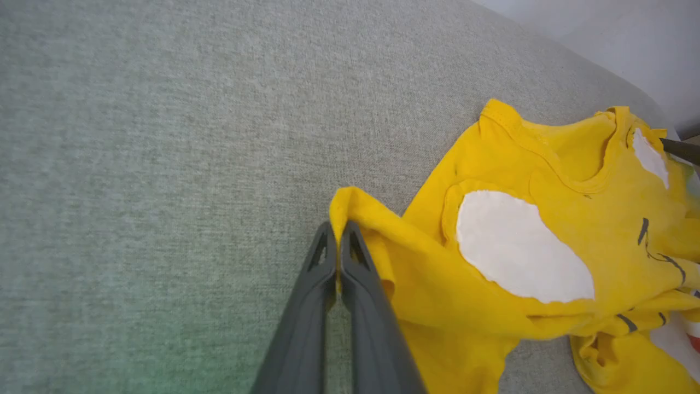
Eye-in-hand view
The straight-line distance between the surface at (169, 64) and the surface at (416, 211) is 12.9 cm.
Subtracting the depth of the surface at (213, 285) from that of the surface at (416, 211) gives 3.5 cm.
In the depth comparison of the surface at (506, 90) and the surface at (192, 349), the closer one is the surface at (192, 349).
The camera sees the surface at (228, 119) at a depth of 11.6 cm.
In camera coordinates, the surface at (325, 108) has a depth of 13.5 cm.
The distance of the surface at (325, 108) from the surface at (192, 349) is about 11.2 cm.
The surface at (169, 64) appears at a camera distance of 11.6 cm.
